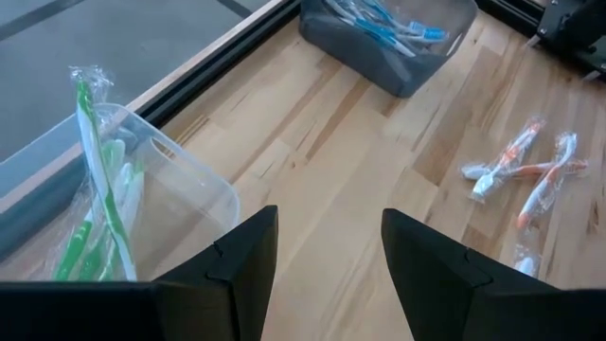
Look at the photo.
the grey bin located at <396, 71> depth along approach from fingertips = 28.9 centimeters
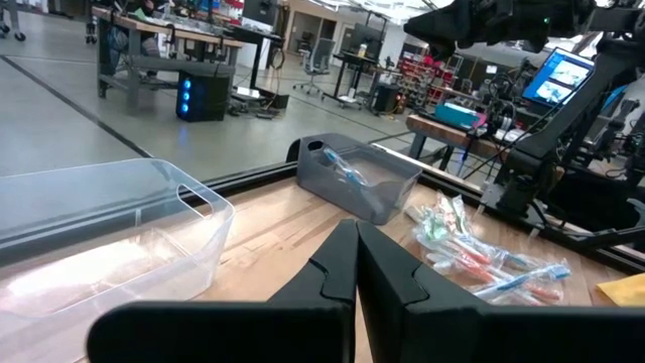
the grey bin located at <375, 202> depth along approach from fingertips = 37.5 centimeters
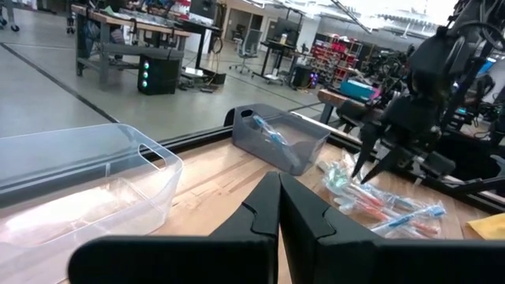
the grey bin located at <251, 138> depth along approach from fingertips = 42.5 centimeters
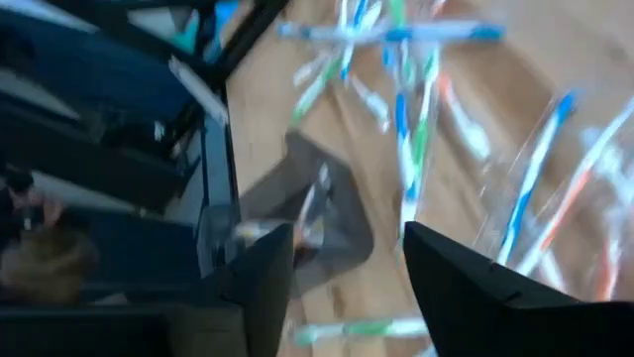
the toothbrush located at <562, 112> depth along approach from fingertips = 13.6 centimeters
